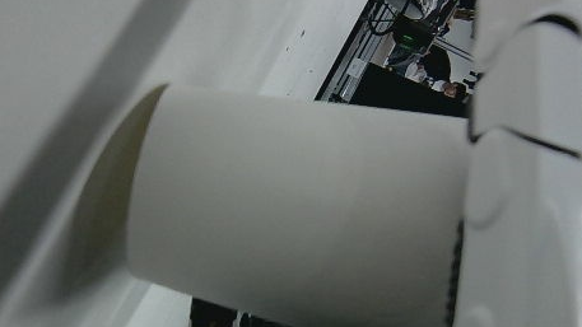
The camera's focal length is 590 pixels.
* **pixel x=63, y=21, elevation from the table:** 0 centimetres
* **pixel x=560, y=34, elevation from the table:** 7 centimetres
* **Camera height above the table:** 5 centimetres
